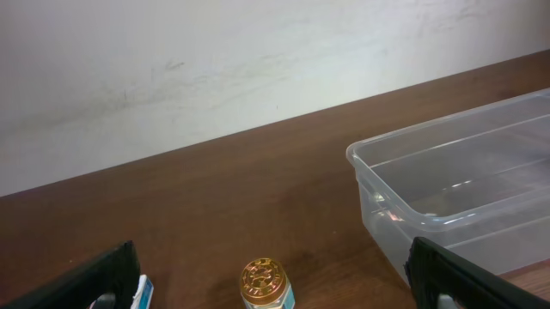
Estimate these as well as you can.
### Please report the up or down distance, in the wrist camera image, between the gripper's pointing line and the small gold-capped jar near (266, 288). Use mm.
About 118 mm down.

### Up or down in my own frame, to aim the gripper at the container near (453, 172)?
To aim directly at the container near (453, 172), the end effector must shift, in its own frame, down.

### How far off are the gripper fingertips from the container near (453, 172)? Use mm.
The container near (453, 172) is 326 mm away.

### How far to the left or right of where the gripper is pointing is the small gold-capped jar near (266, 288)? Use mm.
Roughly 7 mm left for the small gold-capped jar near (266, 288).

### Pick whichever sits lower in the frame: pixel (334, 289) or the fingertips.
Pixel (334, 289) is lower in the frame.

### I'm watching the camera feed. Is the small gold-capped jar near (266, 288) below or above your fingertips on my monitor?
In the frame, the small gold-capped jar near (266, 288) is below the fingertips.

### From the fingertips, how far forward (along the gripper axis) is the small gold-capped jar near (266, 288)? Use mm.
About 79 mm, forward only.

